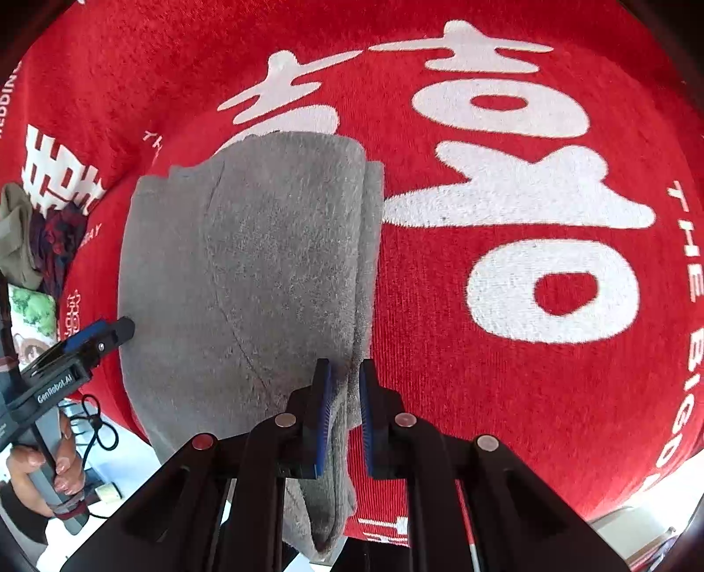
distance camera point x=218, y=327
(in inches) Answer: 5.5in.
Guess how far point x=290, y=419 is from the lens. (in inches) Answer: 3.1in.
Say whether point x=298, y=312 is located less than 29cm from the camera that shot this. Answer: Yes.
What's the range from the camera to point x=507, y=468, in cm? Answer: 5.2cm.
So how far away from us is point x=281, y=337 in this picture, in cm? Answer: 12.9cm.
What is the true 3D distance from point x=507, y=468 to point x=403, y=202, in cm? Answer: 14.2cm.
